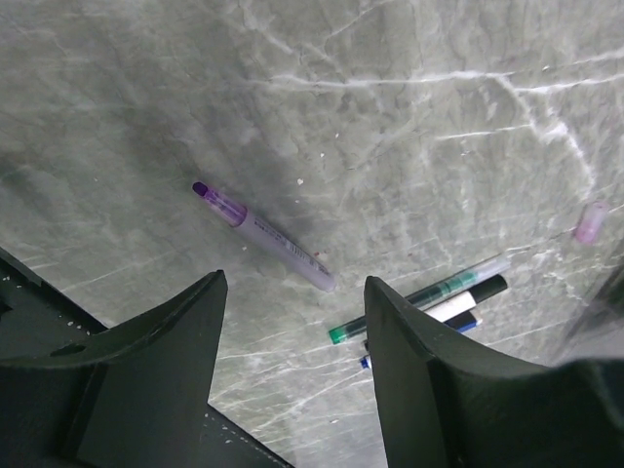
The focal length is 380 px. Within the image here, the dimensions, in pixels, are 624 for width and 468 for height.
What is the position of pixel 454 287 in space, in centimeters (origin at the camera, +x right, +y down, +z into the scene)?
(10.5, 3.7, 27.6)

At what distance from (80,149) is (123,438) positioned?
0.10m

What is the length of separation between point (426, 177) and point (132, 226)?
0.470 feet

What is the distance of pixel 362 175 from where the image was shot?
0.18 m

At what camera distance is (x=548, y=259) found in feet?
1.04

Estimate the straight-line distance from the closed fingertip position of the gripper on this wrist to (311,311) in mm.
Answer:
102

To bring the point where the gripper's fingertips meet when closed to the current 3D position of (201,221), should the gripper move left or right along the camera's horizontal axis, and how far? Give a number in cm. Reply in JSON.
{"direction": "left", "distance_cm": 4.2}

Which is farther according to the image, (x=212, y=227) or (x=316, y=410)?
(x=316, y=410)

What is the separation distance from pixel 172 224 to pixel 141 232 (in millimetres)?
13

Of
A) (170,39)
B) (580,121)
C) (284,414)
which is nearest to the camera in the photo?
(170,39)

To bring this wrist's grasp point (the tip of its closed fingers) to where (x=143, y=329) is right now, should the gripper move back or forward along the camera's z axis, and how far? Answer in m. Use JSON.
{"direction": "back", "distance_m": 0.062}

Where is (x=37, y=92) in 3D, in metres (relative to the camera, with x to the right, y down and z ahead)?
(-0.083, -0.044, 0.114)

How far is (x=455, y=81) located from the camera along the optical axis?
0.16 m

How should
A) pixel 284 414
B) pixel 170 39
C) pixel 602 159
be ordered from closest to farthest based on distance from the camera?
pixel 170 39, pixel 602 159, pixel 284 414

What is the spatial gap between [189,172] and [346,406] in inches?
12.64

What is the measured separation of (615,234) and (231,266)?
0.34 meters

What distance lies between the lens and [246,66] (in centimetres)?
13.0

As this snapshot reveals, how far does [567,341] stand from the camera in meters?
0.52

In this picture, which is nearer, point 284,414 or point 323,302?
point 323,302

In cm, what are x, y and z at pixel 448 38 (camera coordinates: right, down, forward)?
(5.4, -7.8, 14.9)

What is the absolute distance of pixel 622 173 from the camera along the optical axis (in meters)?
0.26

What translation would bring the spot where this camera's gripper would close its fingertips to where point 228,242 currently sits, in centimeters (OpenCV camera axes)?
(-3.3, -1.5, 3.3)

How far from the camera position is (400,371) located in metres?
0.09

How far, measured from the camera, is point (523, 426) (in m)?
0.04

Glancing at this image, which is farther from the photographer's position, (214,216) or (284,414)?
(284,414)

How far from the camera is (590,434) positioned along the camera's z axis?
34 mm

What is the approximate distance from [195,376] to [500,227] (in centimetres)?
22.4
